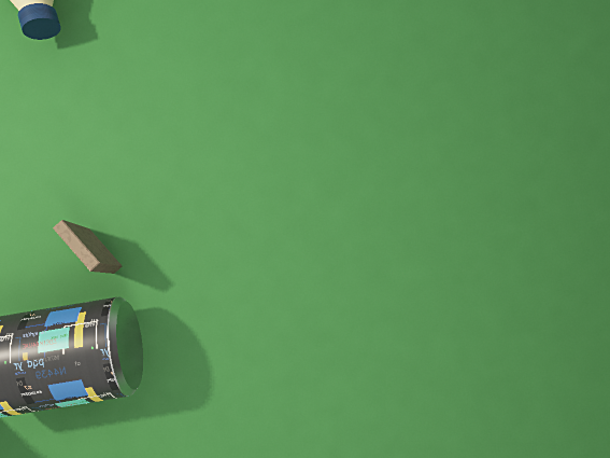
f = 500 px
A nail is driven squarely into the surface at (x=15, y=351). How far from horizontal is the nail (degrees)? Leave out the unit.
74
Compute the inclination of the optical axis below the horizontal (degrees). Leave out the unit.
82
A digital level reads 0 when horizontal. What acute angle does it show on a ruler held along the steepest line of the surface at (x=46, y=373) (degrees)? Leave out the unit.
12
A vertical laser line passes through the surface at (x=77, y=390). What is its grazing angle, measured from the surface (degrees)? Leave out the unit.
50
